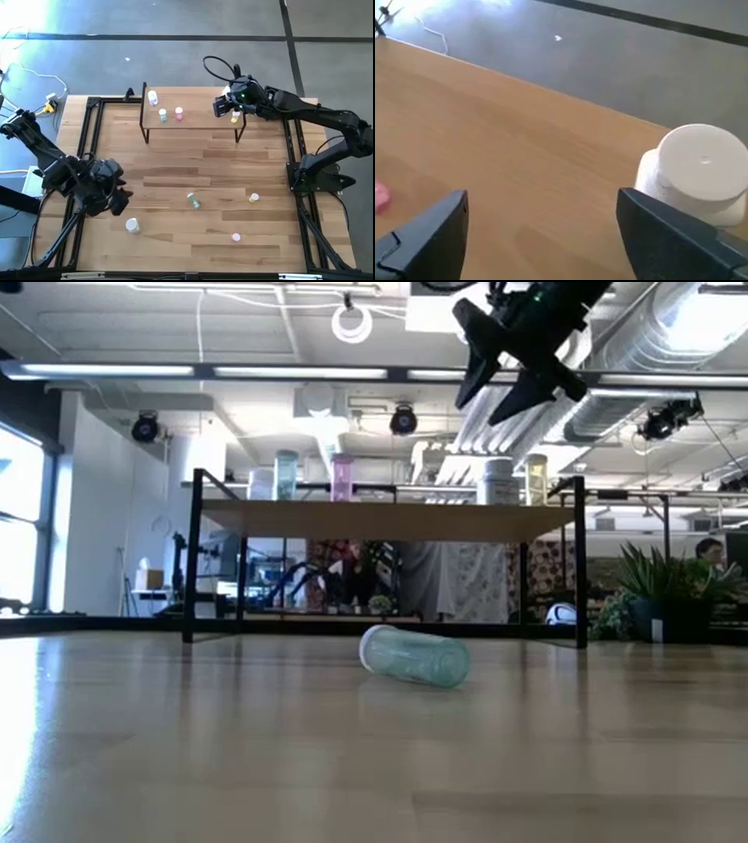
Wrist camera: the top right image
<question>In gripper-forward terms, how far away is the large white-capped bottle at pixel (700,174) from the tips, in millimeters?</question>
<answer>33</answer>
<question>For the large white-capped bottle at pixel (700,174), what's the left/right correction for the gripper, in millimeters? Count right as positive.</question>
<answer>+68</answer>
